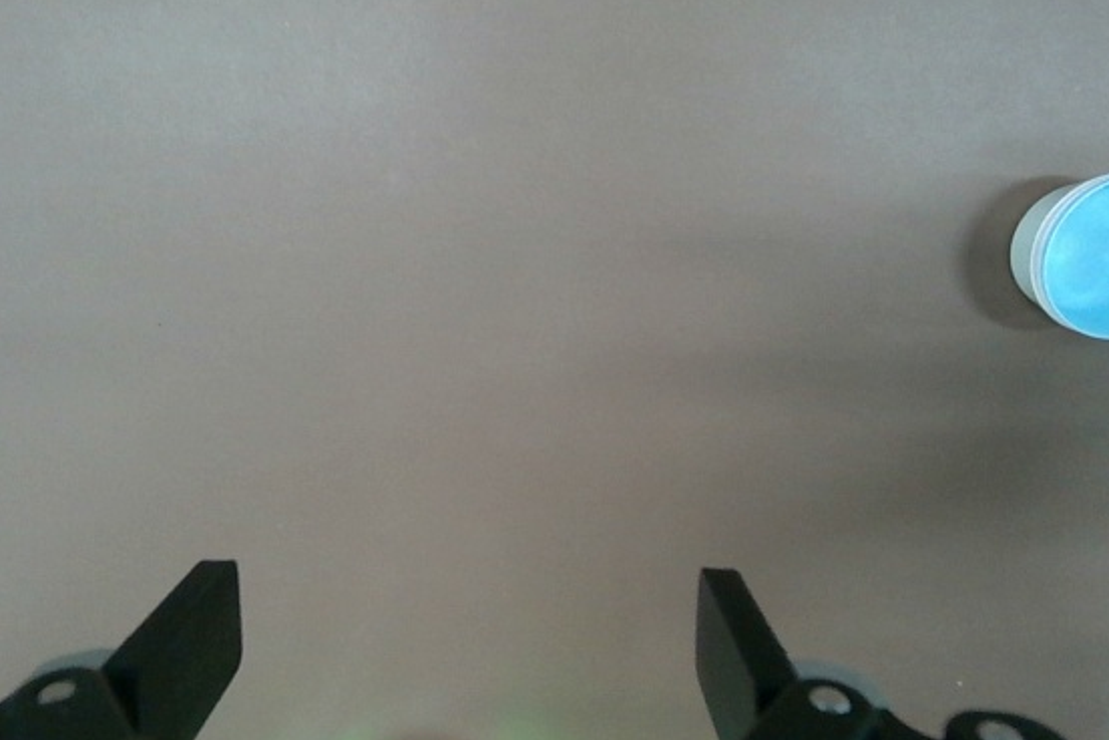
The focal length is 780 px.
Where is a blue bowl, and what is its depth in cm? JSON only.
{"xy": [1093, 254], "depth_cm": 56.2}
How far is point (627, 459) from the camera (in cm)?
64.3
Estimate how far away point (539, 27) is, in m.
0.576
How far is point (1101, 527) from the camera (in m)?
0.647
